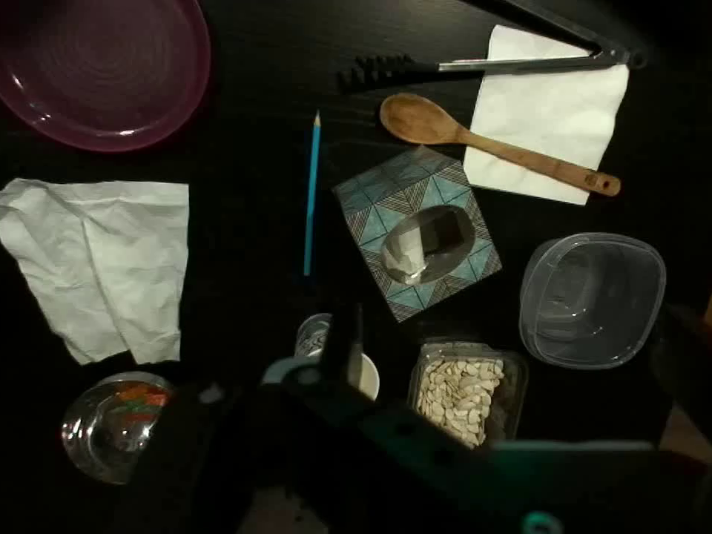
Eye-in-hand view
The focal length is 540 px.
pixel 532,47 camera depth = 56.7 centimetres
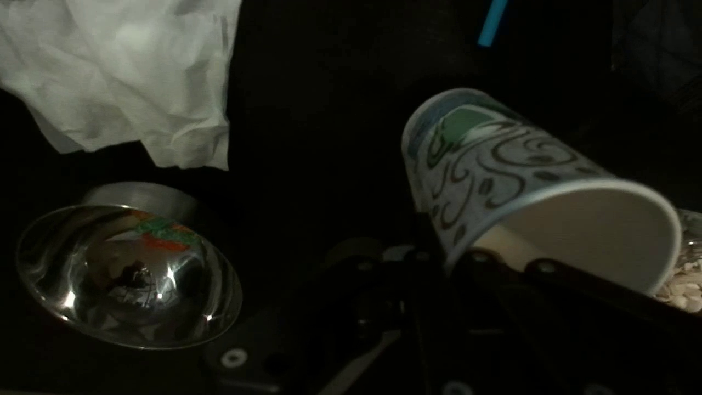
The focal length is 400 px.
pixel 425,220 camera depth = 15.7 centimetres
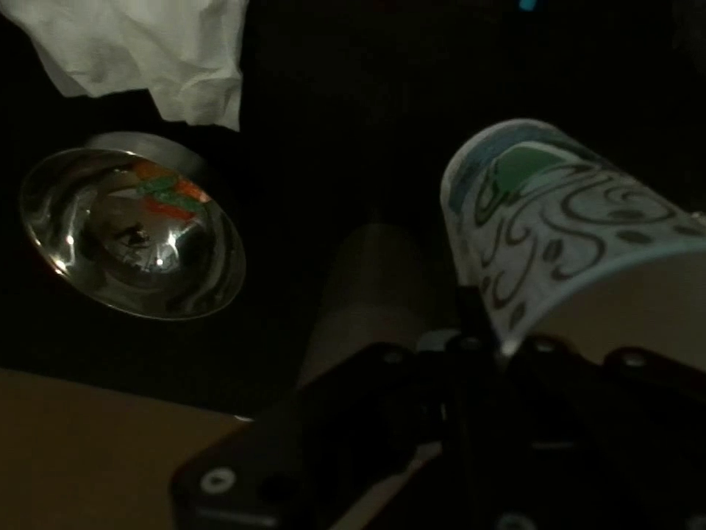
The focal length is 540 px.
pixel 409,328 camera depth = 28.1 centimetres
